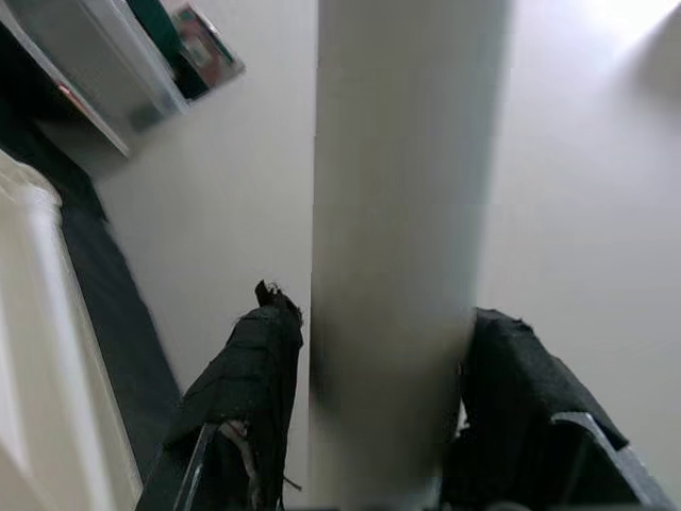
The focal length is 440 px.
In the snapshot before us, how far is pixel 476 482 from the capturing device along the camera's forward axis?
7.7 centimetres

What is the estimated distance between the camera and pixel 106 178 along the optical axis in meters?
0.819

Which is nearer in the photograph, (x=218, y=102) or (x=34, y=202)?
(x=34, y=202)

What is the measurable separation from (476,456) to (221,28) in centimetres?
104.1

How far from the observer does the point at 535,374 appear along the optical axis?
67mm

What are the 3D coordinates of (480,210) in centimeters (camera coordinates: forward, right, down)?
(7.9, 2.5, -0.8)

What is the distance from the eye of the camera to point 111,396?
1.106ft

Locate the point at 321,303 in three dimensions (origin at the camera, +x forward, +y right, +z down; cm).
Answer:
(8.5, -0.4, 1.0)

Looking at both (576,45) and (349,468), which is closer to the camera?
(349,468)

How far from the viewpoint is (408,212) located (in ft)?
0.237

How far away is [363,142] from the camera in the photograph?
0.235 ft

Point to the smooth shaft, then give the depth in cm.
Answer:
[398,245], 7.4 cm

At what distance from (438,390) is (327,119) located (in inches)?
2.14

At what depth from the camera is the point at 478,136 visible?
0.073 meters

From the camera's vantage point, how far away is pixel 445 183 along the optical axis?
0.072m

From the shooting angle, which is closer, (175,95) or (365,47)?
(365,47)

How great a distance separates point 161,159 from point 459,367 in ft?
2.800

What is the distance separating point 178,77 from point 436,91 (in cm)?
88.1
